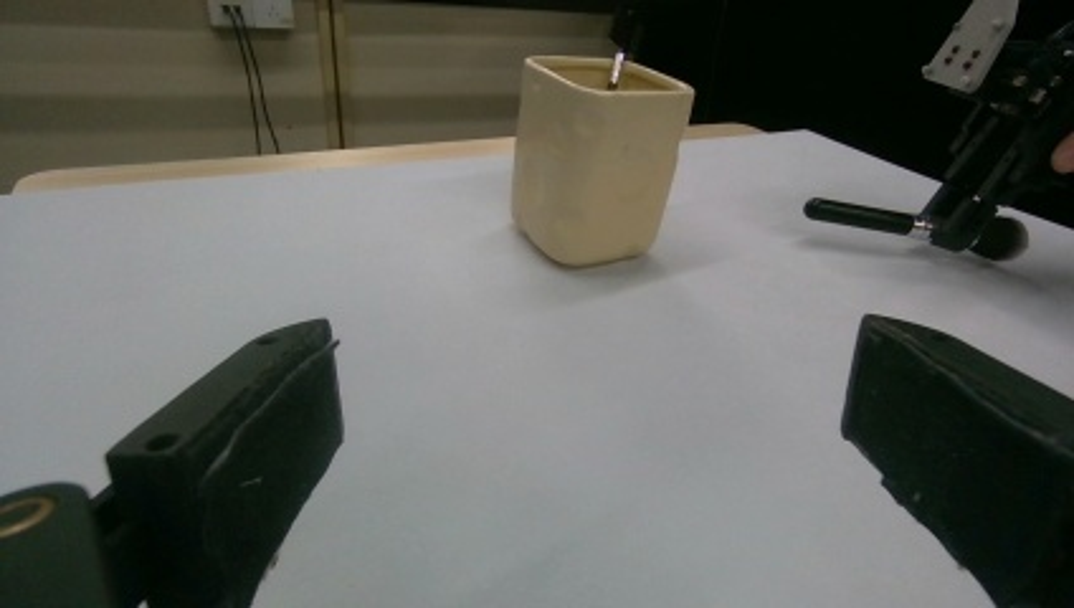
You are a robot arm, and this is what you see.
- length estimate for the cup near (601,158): 14 cm
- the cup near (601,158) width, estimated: 10 cm
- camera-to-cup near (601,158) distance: 30 cm
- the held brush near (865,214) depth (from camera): 40 cm
